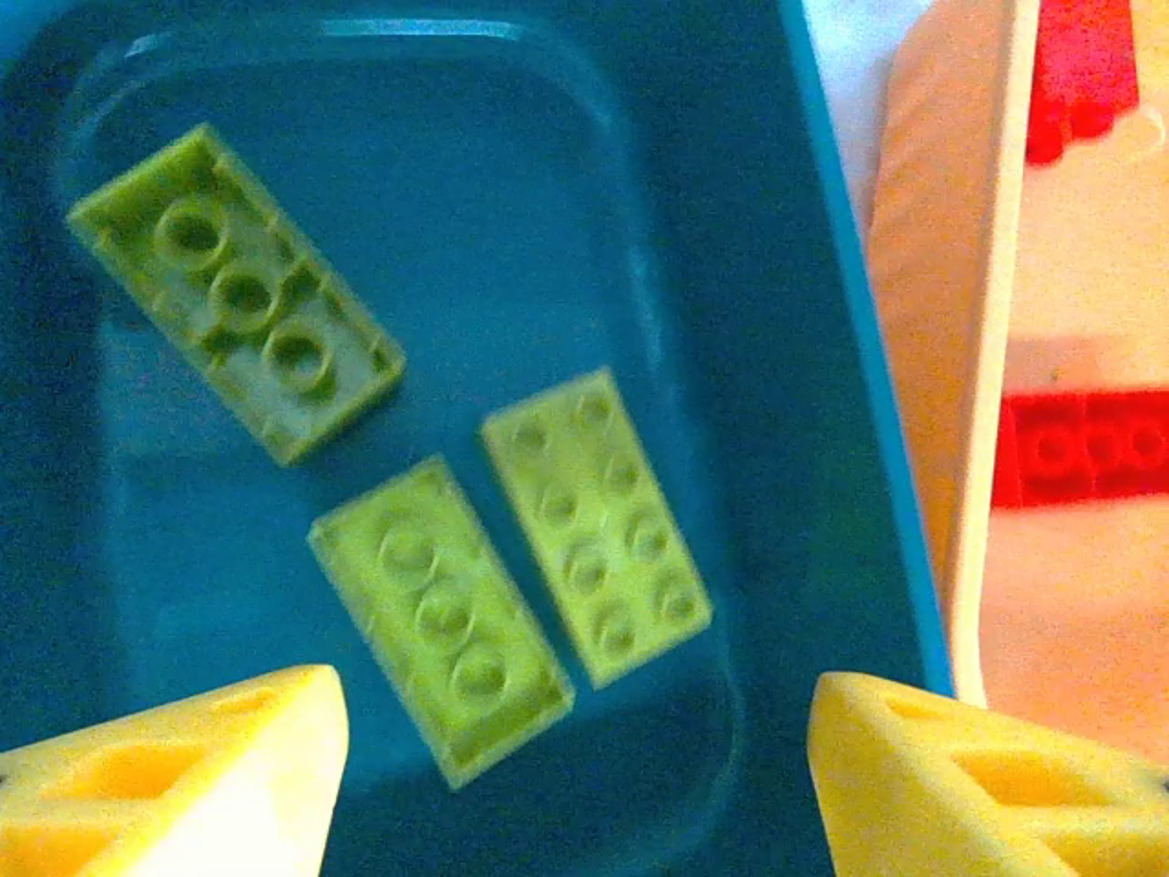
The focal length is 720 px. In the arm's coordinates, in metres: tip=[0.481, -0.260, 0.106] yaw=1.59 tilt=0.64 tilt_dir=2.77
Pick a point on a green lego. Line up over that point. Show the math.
Green lego: at (411, 565)
Where the gripper would land: (493, 637)
Error right in the picture ~ -0.018 m
Error up in the picture ~ 0.015 m
Picture right, in the arm's axes = (cos(yaw), sin(yaw)) = (cos(1.59), sin(1.59)) = (-0.019, 1.000)
Picture up, in the arm's axes = (-sin(yaw), cos(yaw)) = (-1.000, -0.019)
Move = error right * picture right + error up * picture up = -0.018 * (-0.019, 1.000) + 0.015 * (-1.000, -0.019) = (-0.015, -0.018) m
New position = tip + move = (0.481, -0.260) + (-0.015, -0.018) = (0.466, -0.278) m
Distance to move = sqrt((-0.015)**2 + (-0.018)**2) = 0.023 m
Lined up before the move (within 0.02 m)? 0.023 >= 0.02, so no
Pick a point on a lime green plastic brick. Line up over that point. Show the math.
Lime green plastic brick: at (185, 229)
Where the gripper would land: (493, 637)
Error right in the picture ~ -0.066 m
Error up in the picture ~ 0.083 m
Picture right, in the arm's axes = (cos(yaw), sin(yaw)) = (cos(1.59), sin(1.59)) = (-0.019, 1.000)
Picture up, in the arm's axes = (-sin(yaw), cos(yaw)) = (-1.000, -0.019)
Move = error right * picture right + error up * picture up = -0.066 * (-0.019, 1.000) + 0.083 * (-1.000, -0.019) = (-0.082, -0.068) m
New position = tip + move = (0.481, -0.260) + (-0.082, -0.068) = (0.399, -0.328) m
Distance to move = sqrt((-0.082)**2 + (-0.068)**2) = 0.107 m
Lined up before the move (within 0.02 m)? 0.107 >= 0.02, so no
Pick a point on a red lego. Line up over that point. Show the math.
Red lego: at (1069, 446)
Where the gripper would land: (493, 637)
Error right in the picture ~ 0.154 m
Error up in the picture ~ 0.047 m
Picture right, in the arm's axes = (cos(yaw), sin(yaw)) = (cos(1.59), sin(1.59)) = (-0.019, 1.000)
Picture up, in the arm's axes = (-sin(yaw), cos(yaw)) = (-1.000, -0.019)
Move = error right * picture right + error up * picture up = 0.154 * (-0.019, 1.000) + 0.047 * (-1.000, -0.019) = (-0.050, 0.153) m
New position = tip + move = (0.481, -0.260) + (-0.050, 0.153) = (0.431, -0.107) m
Distance to move = sqrt((-0.050)**2 + 0.153**2) = 0.161 m
Lined up before the move (within 0.02 m)? 0.161 >= 0.02, so no
